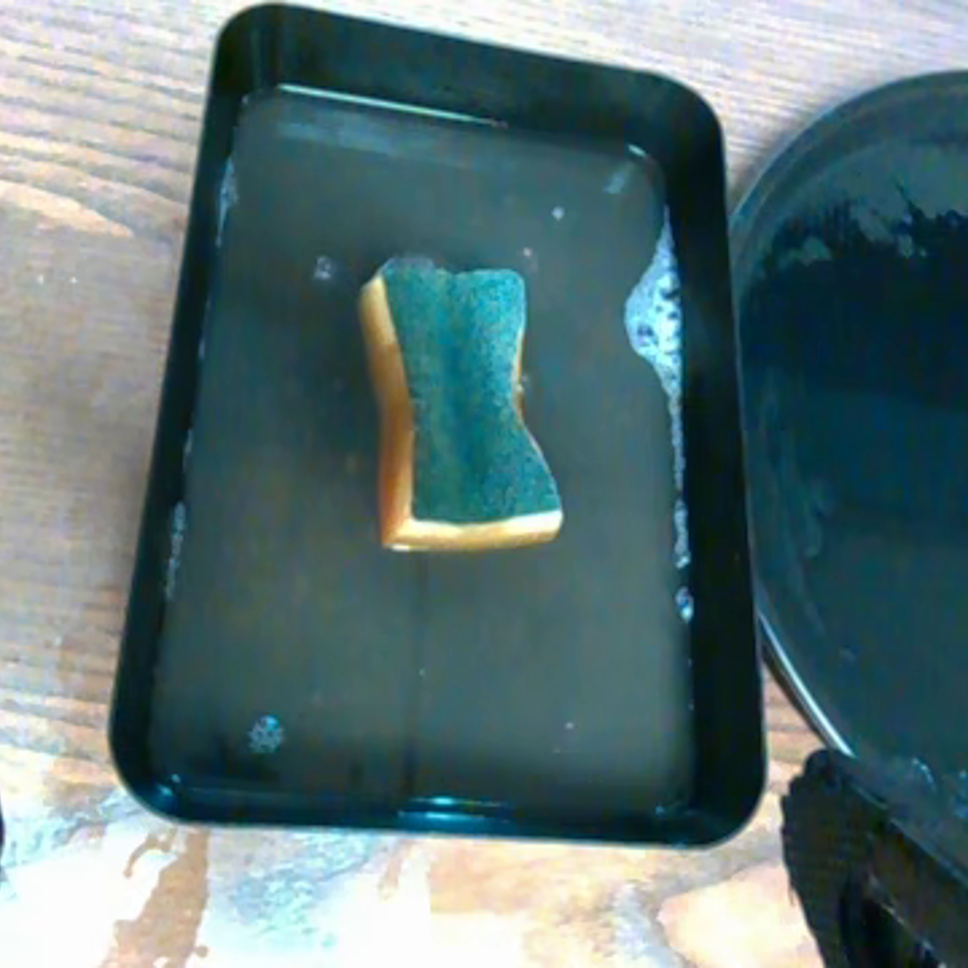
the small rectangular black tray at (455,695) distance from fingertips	7 inches.
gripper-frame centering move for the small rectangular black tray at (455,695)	Right: 1 inch; down: 4 inches.
